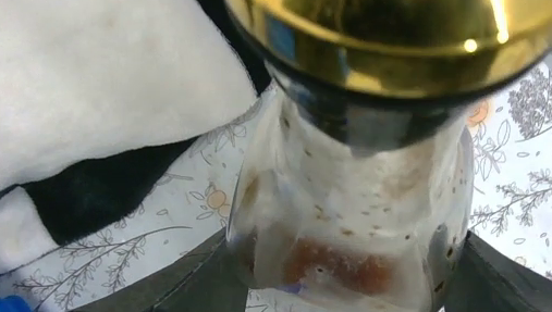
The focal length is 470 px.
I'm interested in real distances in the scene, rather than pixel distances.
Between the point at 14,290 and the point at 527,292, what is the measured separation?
12.29 inches

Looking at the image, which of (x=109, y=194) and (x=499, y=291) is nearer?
(x=499, y=291)

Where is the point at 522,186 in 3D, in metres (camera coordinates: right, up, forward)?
(0.172, -0.021, 0.307)

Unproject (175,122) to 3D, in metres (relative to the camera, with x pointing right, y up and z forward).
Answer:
(-0.053, 0.018, 0.269)

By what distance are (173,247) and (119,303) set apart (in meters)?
0.23

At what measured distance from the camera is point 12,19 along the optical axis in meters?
0.20

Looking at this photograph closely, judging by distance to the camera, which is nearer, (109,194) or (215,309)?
(215,309)

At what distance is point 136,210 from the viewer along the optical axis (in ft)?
1.05

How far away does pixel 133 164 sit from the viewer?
309mm

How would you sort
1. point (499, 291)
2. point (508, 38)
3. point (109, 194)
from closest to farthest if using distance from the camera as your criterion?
point (508, 38)
point (499, 291)
point (109, 194)

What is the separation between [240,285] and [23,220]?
0.22 meters

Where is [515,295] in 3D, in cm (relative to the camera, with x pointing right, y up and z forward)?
(4.4, -2.5, 8.0)

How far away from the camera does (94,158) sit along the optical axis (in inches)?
11.01

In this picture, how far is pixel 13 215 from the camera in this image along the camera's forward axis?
0.31m

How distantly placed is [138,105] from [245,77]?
0.227 ft

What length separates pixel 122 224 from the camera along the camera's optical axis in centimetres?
31.7

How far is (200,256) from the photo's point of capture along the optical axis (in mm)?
116

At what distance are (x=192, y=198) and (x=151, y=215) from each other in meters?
0.03

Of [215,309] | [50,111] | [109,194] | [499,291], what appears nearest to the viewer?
[499,291]

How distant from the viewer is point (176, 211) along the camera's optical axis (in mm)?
318

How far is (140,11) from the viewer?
0.756 ft

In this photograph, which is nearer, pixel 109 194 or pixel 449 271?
pixel 449 271

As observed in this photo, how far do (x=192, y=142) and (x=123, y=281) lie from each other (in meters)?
0.10
